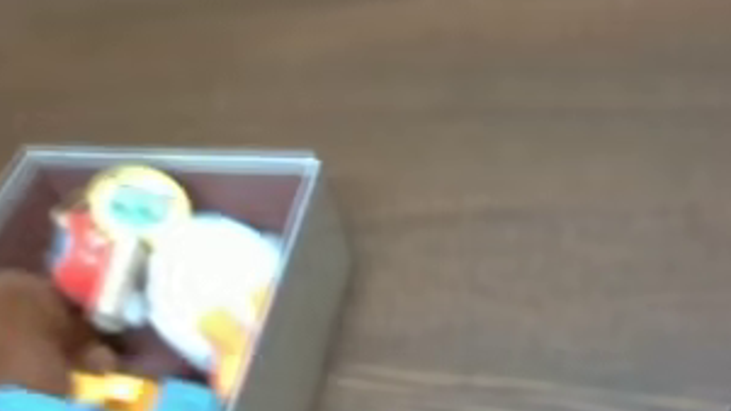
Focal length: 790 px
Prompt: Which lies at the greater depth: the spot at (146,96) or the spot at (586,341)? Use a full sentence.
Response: Comparing the spot at (146,96) with the spot at (586,341), the object at greater depth is the spot at (146,96).

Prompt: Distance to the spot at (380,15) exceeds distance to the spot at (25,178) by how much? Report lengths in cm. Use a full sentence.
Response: Taking the spot at (25,178) as the reference, the spot at (380,15) is farther away by 19.6cm.

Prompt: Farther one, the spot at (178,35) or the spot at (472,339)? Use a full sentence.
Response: Between the spot at (178,35) and the spot at (472,339), the one lying at greater depth is the spot at (178,35).

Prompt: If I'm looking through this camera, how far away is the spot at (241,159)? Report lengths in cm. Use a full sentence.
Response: The distance from the camera to the spot at (241,159) comes out to 42.8cm.

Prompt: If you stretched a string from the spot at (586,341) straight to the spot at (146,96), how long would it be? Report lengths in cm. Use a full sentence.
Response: As the crow flies, the spot at (586,341) to the spot at (146,96) is 40.4cm.

